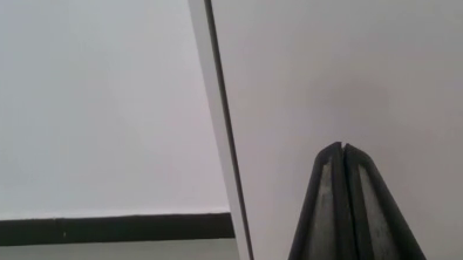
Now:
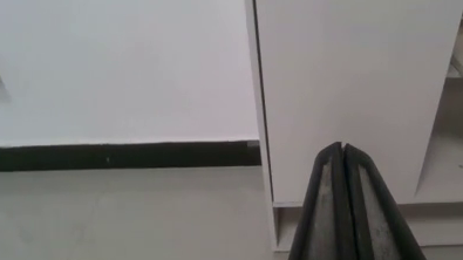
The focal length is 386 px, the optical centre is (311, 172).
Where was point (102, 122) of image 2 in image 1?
[52, 194]
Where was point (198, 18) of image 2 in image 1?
[162, 76]
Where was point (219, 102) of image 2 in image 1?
[196, 172]
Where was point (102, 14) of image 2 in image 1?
[36, 73]
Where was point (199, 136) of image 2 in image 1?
[174, 208]
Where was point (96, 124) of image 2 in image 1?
[45, 196]
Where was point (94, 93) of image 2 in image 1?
[37, 162]
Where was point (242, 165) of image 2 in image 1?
[227, 239]
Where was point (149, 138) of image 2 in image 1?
[112, 211]
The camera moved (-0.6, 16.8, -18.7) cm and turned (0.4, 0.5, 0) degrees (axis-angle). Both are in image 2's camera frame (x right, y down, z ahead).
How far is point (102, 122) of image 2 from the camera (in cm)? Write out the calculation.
In image 1: (52, 194)
Lens distortion: small
With the camera's turn undone = (52, 194) rotated by (-0.4, -0.5, 0) degrees = (47, 197)
Disparity in y = 197 − 122 = 75 px
Pixels from centre = 197 − 172 = 25 px
Depth = (focal length × move down − pixels from centre × move ahead) ÷ disparity = (386 × 16.8 − 25 × (-18.7)) ÷ 75 = (6484.8 − (-467.5)) ÷ 75 = 6952.3 ÷ 75 = 92.7 cm
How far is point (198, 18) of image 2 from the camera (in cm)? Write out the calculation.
In image 1: (162, 76)
Lens distortion: small
With the camera's turn undone = (162, 76) rotated by (-0.4, -0.5, 0) degrees = (158, 79)
Disparity in y = 79 − 18 = 61 px
Pixels from centre = 79 − 172 = -93 px
Depth = (focal length × move down − pixels from centre × move ahead) ÷ disparity = (386 × 16.8 − (-93) × (-18.7)) ÷ 61 = (6484.8 − 1739.1) ÷ 61 = 4745.7 ÷ 61 = 77.8 cm
